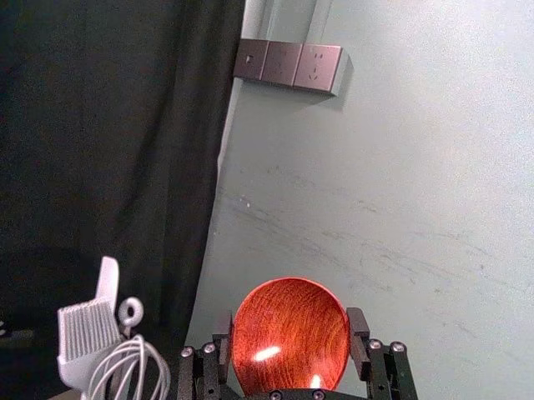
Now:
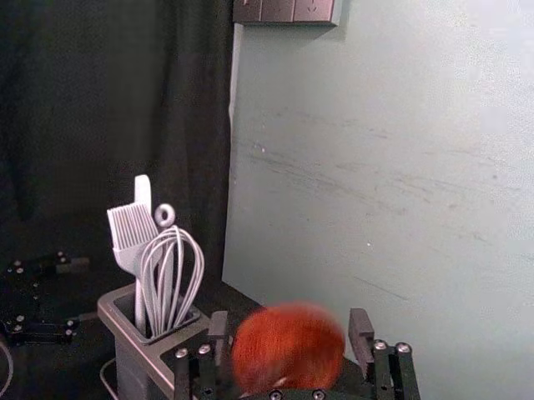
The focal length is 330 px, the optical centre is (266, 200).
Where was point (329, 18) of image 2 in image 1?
[329, 88]
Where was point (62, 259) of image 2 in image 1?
[2, 331]
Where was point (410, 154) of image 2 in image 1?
[398, 232]
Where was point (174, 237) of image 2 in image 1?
[137, 353]
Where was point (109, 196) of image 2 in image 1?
[78, 236]
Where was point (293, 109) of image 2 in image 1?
[283, 169]
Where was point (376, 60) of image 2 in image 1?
[371, 135]
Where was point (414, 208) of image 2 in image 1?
[398, 288]
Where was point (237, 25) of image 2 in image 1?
[236, 79]
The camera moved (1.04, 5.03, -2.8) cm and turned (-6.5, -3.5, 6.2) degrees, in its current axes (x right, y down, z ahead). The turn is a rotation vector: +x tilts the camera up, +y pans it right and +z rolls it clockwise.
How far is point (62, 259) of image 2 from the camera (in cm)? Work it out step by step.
Same point in image 1: (2, 331)
Lens distortion: small
Corrected for the turn = (2, 331) rotated by (6.5, 3.5, -6.2) degrees = (55, 309)
Disparity in y = 309 − 259 = 50 px
Pixels from centre = 309 − 200 = 109 px
Depth = (focal length × move down − pixels from centre × move ahead) ÷ disparity = (330 × 5.03 − 109 × (-2.8)) ÷ 50 = (1659.9 − (-305.2)) ÷ 50 = 1965.1 ÷ 50 = 39.3 cm
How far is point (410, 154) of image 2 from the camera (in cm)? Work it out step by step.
Same point in image 1: (398, 232)
Lens distortion: small
Corrected for the turn = (398, 232) rotated by (6.5, 3.5, -6.2) degrees = (422, 179)
Disparity in y = 179 − 154 = 25 px
Pixels from centre = 179 − 200 = -21 px
Depth = (focal length × move down − pixels from centre × move ahead) ÷ disparity = (330 × 5.03 − (-21) × (-2.8)) ÷ 25 = (1659.9 − 58.8) ÷ 25 = 1601.1 ÷ 25 = 64.0 cm
